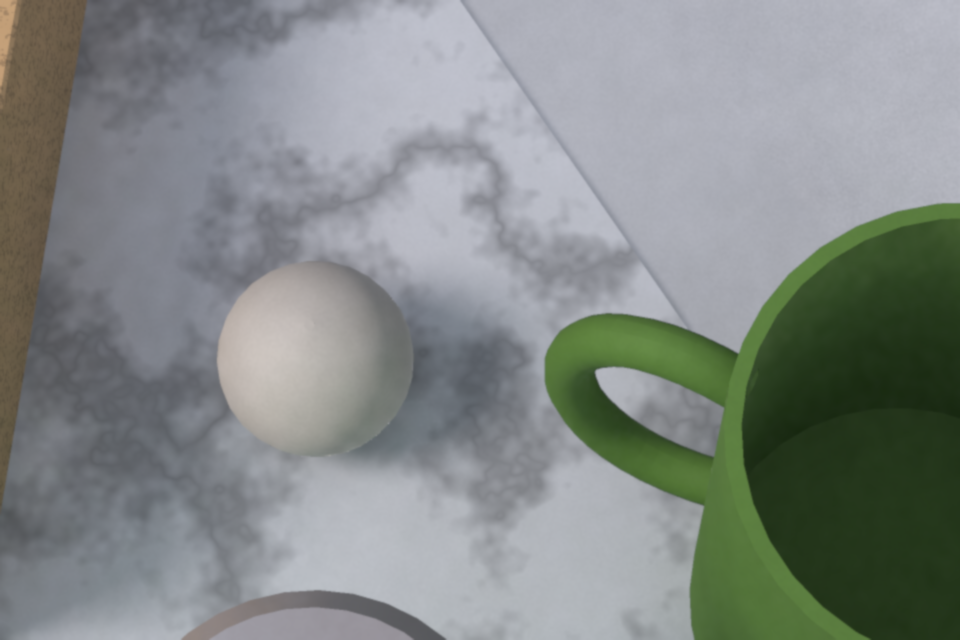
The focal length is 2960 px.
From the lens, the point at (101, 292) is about 0.636 meters away.
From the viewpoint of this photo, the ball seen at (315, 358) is 0.589 meters away.
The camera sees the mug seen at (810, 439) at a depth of 0.619 meters.
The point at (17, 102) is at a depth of 0.596 meters.
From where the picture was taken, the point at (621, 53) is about 0.656 meters away.
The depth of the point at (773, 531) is 0.612 meters.
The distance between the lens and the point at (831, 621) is 0.497 meters.
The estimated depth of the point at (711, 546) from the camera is 0.549 meters.
